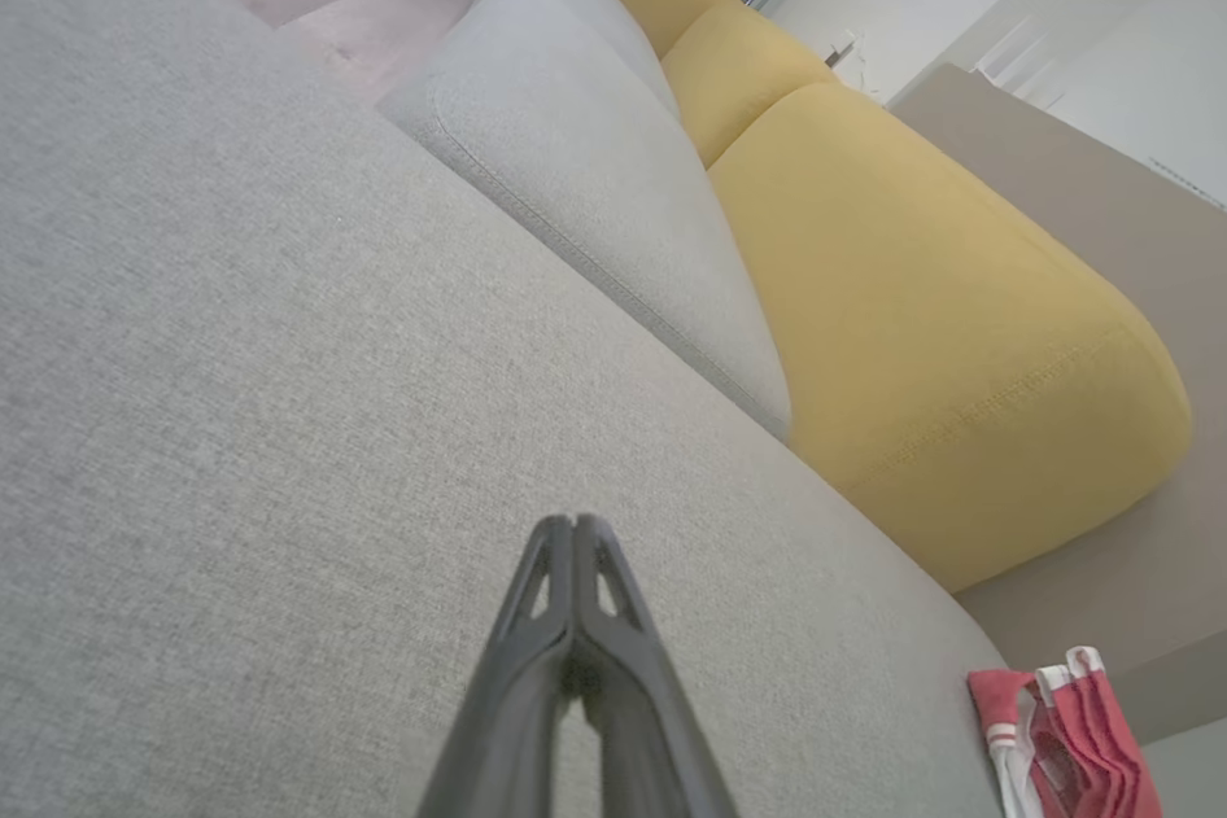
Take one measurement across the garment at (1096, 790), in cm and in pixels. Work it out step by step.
Real size: about 8.5 cm
Opposite edges: (1003, 816), (1150, 776)
Size in pixels = sqrt((1150 - 1003)^2 + (816 - 776)^2) = 152 px
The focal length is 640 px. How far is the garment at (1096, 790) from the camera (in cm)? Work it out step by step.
Depth = focal length * real size / size in pixels = 640 * 8.5 / 152 = 35.8 cm
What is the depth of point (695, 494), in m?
0.334
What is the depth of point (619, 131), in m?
0.832
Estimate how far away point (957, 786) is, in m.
0.364
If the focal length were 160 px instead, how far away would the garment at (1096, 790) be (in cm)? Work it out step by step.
Depth = focal length * real size / size in pixels = 160 * 8.5 / 152 = 8.9 cm
